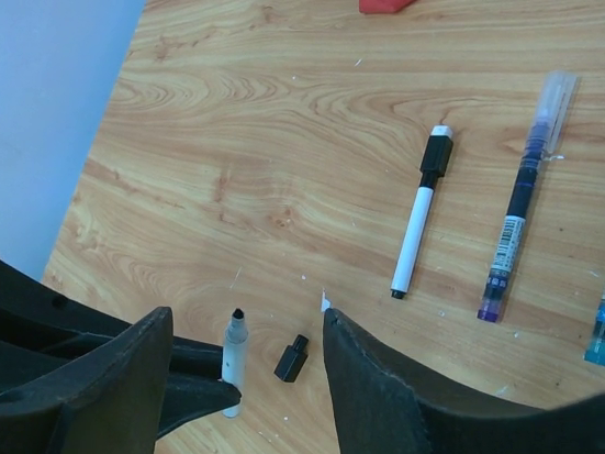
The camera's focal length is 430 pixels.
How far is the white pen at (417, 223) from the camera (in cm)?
26.4
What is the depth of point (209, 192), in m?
0.422
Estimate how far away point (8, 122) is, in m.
0.599
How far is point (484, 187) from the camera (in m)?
0.250
